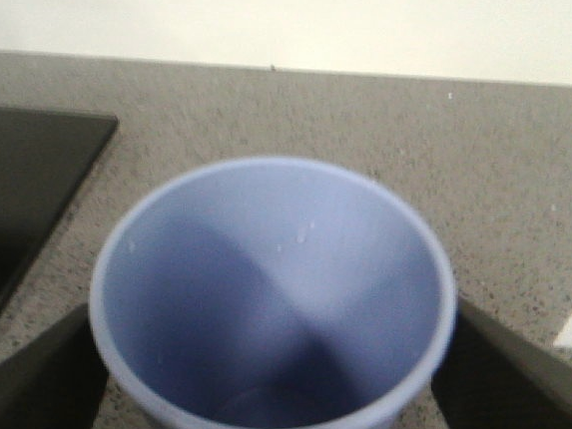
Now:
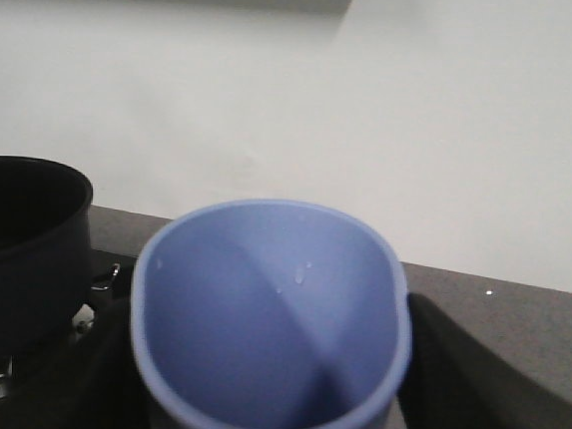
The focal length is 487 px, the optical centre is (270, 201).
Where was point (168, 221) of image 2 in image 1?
[3, 53]
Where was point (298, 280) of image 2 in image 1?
moved
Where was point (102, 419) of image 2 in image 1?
on the gripper
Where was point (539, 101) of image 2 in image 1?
out of view
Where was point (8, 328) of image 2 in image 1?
out of view
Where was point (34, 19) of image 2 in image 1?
out of view
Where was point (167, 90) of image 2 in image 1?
out of view
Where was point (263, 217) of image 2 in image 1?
moved
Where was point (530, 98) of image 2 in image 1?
out of view
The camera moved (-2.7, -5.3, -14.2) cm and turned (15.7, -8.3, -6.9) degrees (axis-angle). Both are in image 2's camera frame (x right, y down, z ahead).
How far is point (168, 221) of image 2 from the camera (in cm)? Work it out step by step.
In image 1: (3, 53)
Lens distortion: small
Corrected for the turn = (3, 53) rotated by (-15.7, 8.3, 6.9) degrees = (109, 172)
Shift in x = 109 - 168 = -59 px
Pixels from centre = 109 - 270 = -161 px
Depth = (focal length · move right - pixels from centre · move ahead) / shift = (487 · (-2.7) - (-161) · (-14.2)) / (-59) = (-1314.9 - 2286.2) / (-59) = -3601.1 / (-59) = 61.0 cm
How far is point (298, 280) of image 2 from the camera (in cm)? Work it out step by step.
In image 1: it moved, so can't triangulate
Depth ≈ 13.2 cm
